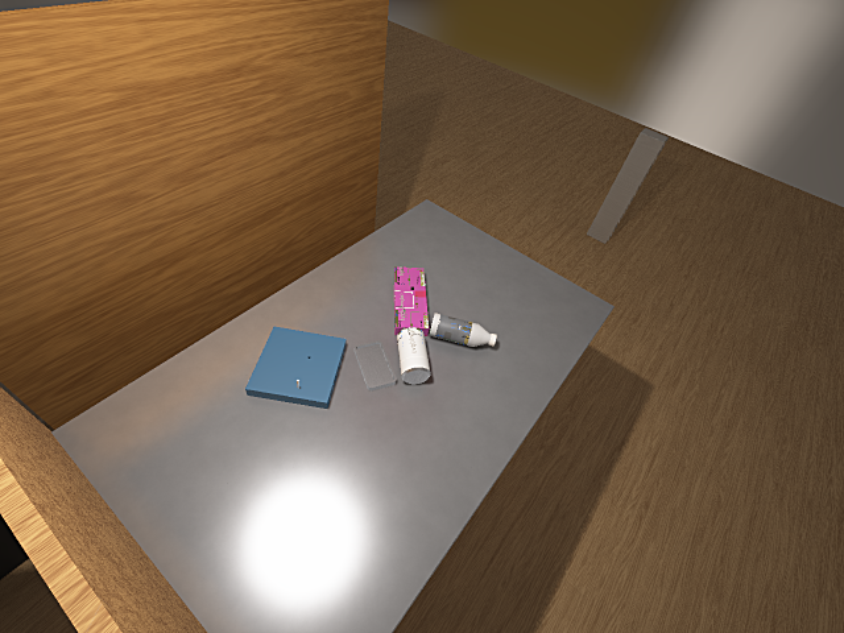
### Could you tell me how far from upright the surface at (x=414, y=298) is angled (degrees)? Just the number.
90

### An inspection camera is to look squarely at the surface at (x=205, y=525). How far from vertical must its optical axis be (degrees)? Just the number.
0

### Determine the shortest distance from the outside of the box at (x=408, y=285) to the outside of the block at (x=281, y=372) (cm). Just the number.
12.3

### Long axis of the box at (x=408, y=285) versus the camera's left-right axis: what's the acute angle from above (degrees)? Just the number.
87

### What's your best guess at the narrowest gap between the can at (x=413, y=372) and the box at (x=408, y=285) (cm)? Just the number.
2.0

